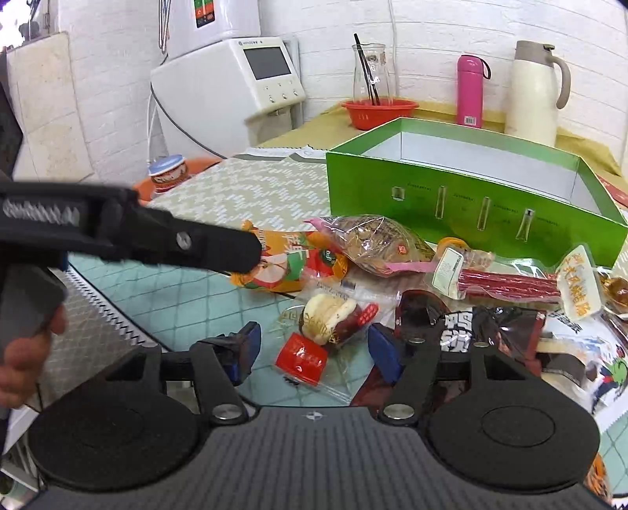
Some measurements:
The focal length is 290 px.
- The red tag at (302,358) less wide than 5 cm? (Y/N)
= Y
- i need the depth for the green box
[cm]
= 17.6
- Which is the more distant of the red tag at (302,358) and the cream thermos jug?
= cream thermos jug
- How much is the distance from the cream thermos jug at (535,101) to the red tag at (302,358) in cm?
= 65.8
